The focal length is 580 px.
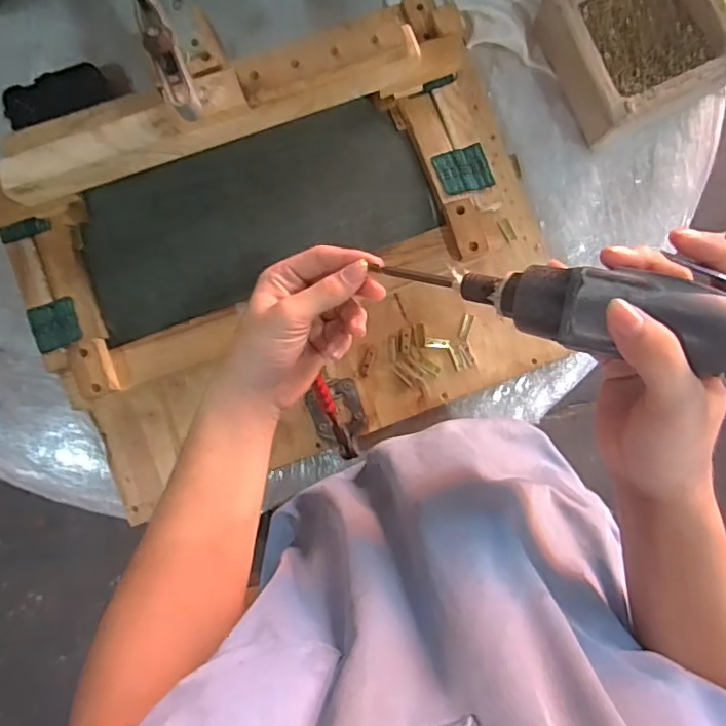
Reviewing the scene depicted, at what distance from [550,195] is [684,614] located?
47.5 cm

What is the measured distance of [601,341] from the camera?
0.994ft

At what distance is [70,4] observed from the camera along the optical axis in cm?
68.4

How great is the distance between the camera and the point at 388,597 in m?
0.302

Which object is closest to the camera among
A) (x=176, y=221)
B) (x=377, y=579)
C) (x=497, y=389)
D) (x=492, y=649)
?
(x=492, y=649)

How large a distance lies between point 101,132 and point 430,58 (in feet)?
1.083

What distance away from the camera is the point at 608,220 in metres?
0.653

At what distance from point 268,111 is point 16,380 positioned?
1.426ft

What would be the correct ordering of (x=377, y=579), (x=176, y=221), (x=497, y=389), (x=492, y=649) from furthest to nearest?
(x=497, y=389) → (x=176, y=221) → (x=377, y=579) → (x=492, y=649)

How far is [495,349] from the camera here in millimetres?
648

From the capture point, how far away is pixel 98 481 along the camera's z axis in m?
0.708

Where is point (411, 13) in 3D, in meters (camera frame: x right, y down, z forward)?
(0.052, -0.373, 0.601)

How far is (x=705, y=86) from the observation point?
0.593 meters

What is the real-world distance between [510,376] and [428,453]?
250mm

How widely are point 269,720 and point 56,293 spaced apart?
1.743 feet

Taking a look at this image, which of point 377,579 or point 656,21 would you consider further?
point 656,21

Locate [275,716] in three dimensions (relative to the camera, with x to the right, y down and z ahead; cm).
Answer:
(-3.3, 13.5, 23.3)

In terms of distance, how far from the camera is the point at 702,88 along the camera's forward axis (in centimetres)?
59.3

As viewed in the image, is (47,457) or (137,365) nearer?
(137,365)

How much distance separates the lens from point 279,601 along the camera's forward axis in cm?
33.9

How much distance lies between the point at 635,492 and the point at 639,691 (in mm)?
125

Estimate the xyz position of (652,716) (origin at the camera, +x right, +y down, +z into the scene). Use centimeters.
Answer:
(11.1, 13.5, 21.9)

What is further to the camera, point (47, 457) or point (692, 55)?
point (47, 457)
